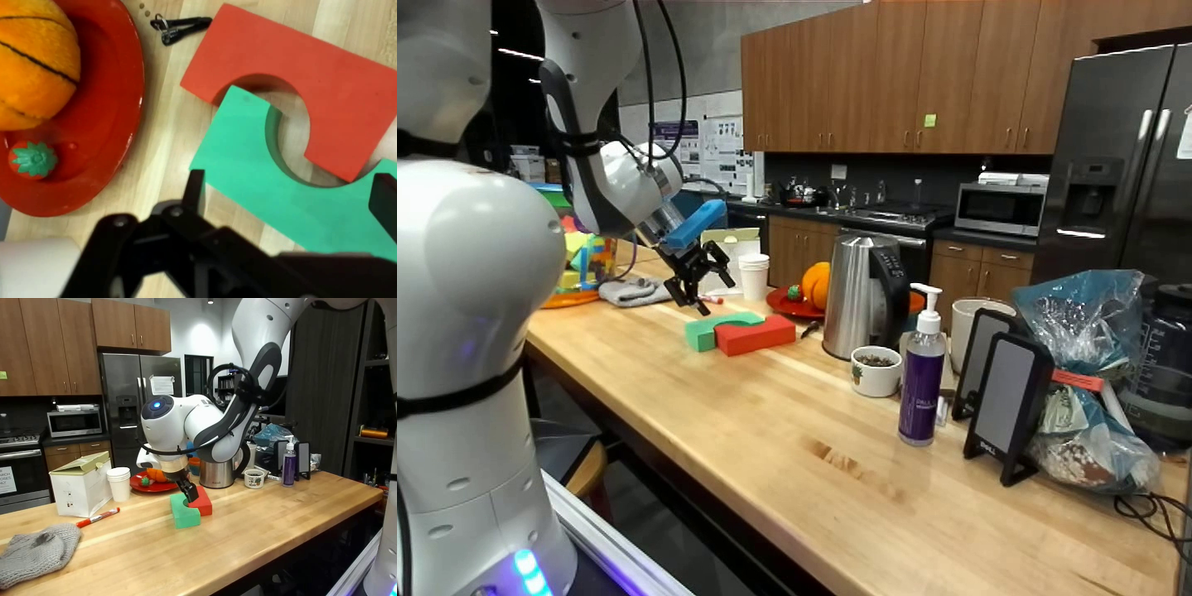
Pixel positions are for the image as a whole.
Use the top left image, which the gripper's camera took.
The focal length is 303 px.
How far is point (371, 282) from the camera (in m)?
0.084
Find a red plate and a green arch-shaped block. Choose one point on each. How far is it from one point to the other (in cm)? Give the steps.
Red plate: pixel (92, 178), depth: about 30.3 cm
Green arch-shaped block: pixel (253, 169), depth: about 21.3 cm
Difference in the image plane: about 15.5 cm
Depth difference = 30.3 - 21.3 = 9.0 cm
Total distance = sqrt(difference in the image plane^2 + depth difference^2) = sqrt(15.5^2 + 9.0^2) = 17.9 cm
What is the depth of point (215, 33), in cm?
24.1
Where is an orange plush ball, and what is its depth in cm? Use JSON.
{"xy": [22, 61], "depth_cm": 26.0}
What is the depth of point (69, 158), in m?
0.338
